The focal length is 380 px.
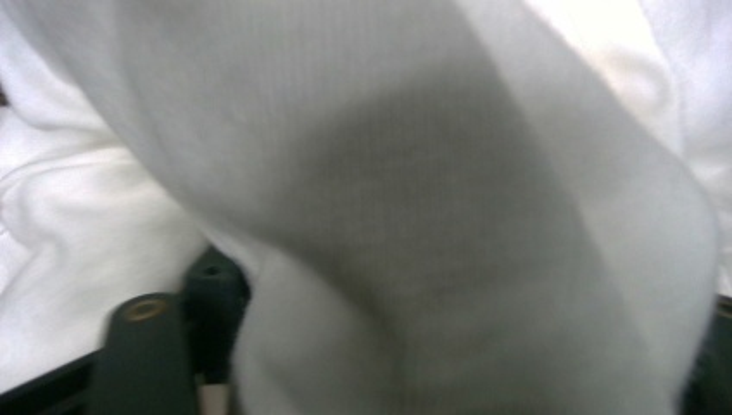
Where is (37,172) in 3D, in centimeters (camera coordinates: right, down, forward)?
(-9.2, -1.0, 10.3)

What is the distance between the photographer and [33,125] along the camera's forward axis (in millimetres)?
110

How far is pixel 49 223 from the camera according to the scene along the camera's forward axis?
99 millimetres

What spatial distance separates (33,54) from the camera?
10.6 cm

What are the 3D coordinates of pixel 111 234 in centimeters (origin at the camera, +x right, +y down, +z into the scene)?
(-6.6, 0.7, 9.7)

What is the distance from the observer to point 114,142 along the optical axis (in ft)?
0.36

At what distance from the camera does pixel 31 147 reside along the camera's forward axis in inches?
4.31

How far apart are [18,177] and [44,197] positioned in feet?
0.04

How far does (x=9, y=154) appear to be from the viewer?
109 millimetres

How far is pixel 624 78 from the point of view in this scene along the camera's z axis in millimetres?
95

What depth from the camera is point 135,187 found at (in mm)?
105

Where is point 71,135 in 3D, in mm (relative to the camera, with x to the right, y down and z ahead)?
(-87, -21, 110)

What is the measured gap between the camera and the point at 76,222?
0.10 meters
